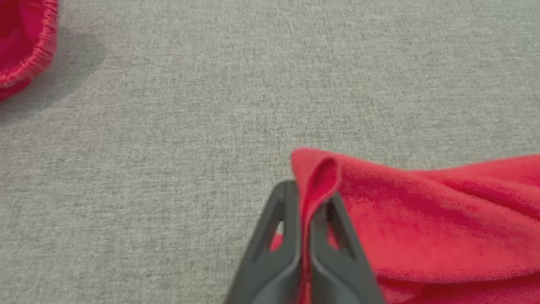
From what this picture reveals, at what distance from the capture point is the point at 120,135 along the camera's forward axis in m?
0.175

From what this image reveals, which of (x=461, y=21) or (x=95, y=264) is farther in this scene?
(x=461, y=21)

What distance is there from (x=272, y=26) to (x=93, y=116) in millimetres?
94

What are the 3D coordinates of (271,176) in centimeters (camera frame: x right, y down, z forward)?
(0.1, 0.9, 15.8)

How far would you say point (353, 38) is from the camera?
0.682 feet

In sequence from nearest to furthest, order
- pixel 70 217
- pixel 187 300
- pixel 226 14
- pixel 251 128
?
pixel 187 300 < pixel 70 217 < pixel 251 128 < pixel 226 14

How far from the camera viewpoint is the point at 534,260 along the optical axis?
120mm

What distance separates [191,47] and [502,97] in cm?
14.0

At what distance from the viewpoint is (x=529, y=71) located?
0.619ft

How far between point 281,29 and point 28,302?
0.155 m

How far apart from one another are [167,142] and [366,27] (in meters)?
0.112

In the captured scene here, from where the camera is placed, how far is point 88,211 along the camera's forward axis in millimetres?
153

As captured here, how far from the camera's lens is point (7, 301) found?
0.441ft

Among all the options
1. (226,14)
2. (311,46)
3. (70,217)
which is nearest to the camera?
(70,217)

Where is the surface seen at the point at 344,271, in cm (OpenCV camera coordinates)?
(1.3, 2.0, 7.3)

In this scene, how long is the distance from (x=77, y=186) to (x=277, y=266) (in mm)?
111

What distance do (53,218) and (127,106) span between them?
0.055 m

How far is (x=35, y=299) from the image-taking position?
0.441 feet

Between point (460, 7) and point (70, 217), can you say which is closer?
point (70, 217)

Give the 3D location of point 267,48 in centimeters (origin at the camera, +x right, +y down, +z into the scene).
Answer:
(-0.1, -4.8, 20.4)

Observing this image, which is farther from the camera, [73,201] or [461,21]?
[461,21]

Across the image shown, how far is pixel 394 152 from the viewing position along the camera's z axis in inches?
6.39

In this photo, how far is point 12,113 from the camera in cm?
18.6
